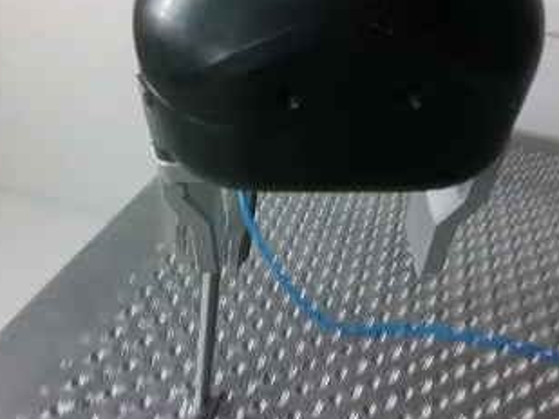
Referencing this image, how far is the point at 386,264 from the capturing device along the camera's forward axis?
0.433m

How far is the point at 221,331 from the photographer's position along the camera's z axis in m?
0.351

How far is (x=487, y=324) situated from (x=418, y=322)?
51mm

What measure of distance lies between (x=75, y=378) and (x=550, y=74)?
105.0cm

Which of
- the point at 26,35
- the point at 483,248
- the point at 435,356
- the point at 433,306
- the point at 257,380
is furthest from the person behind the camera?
the point at 26,35

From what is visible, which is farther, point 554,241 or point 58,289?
point 554,241

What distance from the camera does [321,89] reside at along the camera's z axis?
0.081 meters

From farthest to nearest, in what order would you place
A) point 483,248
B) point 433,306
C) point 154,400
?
point 483,248 > point 433,306 > point 154,400

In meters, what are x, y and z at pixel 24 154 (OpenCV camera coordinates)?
(-0.718, -0.155, 1.552)

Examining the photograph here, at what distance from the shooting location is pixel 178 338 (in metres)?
0.341

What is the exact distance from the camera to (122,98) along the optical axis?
1386mm

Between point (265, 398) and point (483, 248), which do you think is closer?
point (265, 398)

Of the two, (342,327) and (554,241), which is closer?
(342,327)

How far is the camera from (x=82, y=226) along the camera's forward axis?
5.118ft

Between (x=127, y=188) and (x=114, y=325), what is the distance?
4.082ft

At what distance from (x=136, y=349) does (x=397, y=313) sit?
0.180 meters

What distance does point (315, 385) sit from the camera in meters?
0.324

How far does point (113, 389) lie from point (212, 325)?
83 millimetres

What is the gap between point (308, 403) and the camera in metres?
0.313

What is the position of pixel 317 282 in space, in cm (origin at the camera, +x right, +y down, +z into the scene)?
(2.8, 5.4, 40.3)

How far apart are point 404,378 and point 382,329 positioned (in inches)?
1.60

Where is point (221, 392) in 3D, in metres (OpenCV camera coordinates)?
(-0.033, 0.105, 0.311)

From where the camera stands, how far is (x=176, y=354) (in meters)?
0.331
